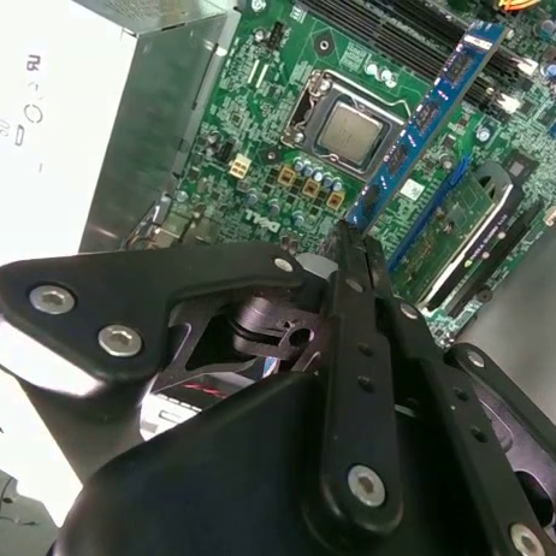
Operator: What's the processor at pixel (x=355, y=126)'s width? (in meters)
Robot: 0.036 m
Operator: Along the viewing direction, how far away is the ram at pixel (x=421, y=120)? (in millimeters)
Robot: 175 mm
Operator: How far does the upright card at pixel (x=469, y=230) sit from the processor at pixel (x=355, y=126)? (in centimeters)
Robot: 9.9 cm
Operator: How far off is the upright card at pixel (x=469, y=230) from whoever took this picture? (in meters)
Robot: 0.264 m
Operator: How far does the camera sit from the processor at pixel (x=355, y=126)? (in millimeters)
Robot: 300 mm
